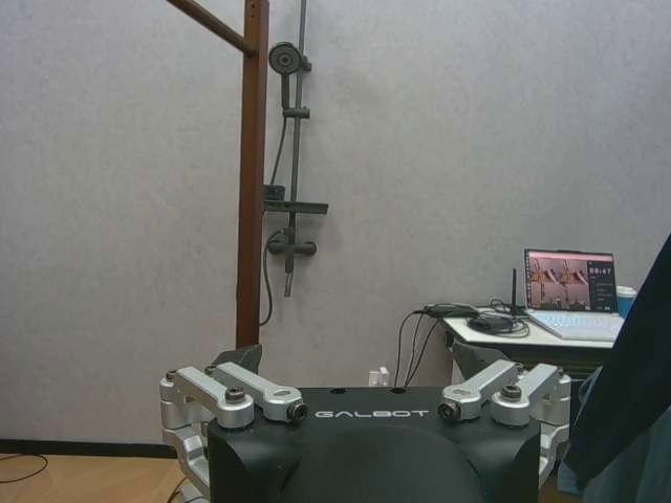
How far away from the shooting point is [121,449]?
178.5 centimetres

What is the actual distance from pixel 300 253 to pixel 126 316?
2.589 ft

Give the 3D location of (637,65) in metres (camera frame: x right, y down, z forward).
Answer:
(1.222, -0.786, 1.673)

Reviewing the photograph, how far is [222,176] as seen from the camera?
66.30 inches

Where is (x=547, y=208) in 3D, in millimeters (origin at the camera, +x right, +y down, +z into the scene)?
(878, -209, 1725)

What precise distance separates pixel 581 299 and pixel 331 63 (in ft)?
4.36

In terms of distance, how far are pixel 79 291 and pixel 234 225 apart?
716 millimetres

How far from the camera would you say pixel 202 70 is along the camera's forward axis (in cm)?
164.2

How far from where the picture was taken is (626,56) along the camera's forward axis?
1669 mm

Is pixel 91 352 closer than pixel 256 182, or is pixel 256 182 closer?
pixel 256 182

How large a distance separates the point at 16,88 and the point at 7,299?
862 millimetres

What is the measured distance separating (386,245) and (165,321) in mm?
984

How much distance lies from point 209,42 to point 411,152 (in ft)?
3.01

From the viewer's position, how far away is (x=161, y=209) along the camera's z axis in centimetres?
169.2

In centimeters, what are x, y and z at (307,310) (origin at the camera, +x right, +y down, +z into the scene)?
(-12.9, 22.3, 174.6)

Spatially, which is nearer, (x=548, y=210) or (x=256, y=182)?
(x=256, y=182)

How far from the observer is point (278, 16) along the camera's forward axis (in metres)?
1.62

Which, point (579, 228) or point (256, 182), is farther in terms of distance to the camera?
point (579, 228)

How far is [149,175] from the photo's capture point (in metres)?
1.68

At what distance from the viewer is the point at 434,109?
1675 mm

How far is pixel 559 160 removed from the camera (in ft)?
5.60
